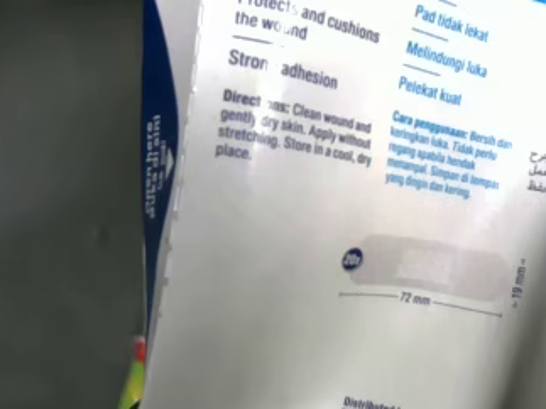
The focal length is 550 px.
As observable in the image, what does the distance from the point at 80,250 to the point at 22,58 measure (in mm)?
78

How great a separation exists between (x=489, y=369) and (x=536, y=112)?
0.04 meters

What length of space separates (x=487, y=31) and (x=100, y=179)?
19.1 cm

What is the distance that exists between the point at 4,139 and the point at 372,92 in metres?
0.19

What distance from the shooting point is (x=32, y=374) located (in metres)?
0.24

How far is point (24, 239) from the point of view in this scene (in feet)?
0.77

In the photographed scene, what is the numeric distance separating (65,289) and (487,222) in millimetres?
203

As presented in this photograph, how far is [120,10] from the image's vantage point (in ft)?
0.75

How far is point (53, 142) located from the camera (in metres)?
0.23

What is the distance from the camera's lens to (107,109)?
0.23 metres

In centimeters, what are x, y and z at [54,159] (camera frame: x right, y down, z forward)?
(-8.4, -1.8, 23.3)

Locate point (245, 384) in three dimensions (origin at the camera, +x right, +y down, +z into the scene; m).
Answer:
(-0.003, 0.024, 0.075)

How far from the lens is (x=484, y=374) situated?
72 millimetres

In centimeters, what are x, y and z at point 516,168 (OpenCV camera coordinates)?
(3.4, -0.5, 7.3)

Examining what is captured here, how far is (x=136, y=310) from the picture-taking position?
24.5 cm

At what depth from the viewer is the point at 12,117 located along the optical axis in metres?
0.23

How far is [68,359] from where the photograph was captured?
0.796ft

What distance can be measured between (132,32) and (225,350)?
185mm
